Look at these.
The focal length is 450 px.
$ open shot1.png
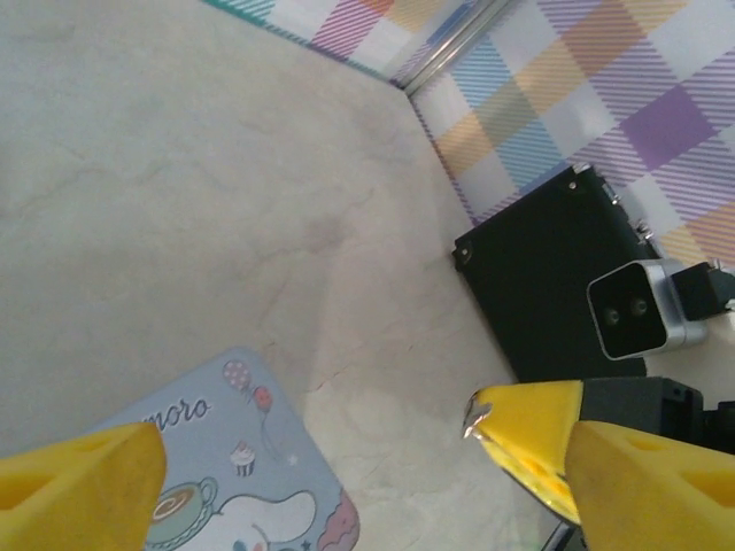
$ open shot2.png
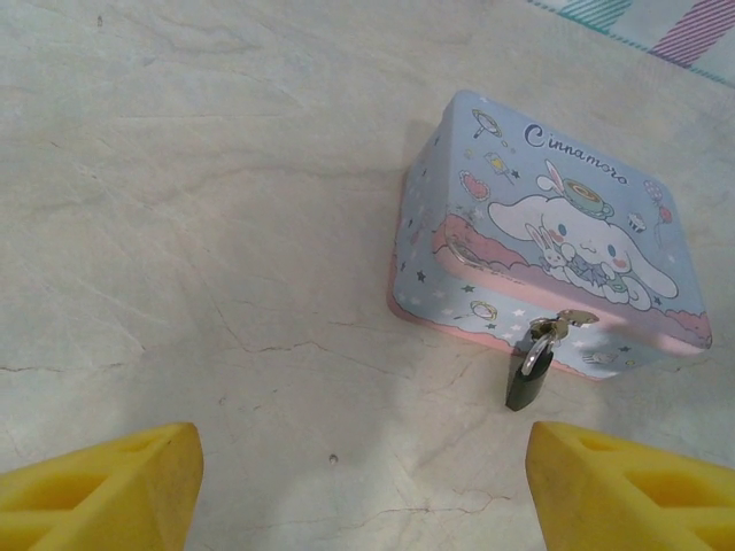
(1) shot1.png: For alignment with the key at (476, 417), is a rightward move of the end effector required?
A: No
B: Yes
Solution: B
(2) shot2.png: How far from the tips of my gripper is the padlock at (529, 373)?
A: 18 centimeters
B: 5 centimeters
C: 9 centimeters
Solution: A
